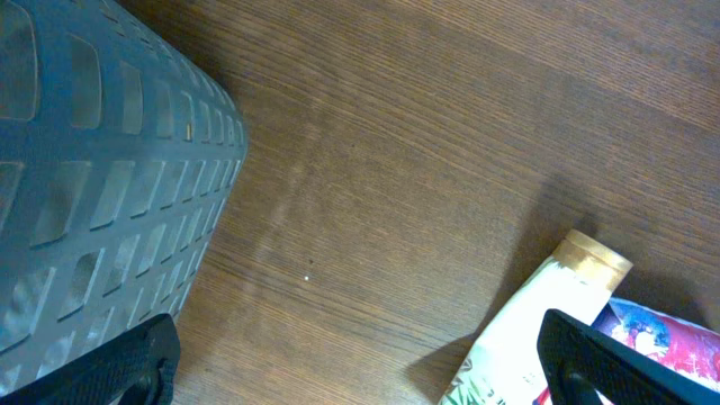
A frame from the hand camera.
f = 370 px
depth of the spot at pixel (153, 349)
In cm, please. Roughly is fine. about 8 cm
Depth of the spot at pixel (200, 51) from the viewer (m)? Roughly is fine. about 0.31 m
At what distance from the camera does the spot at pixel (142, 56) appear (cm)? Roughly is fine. about 14 cm
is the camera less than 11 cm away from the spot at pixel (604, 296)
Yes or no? no
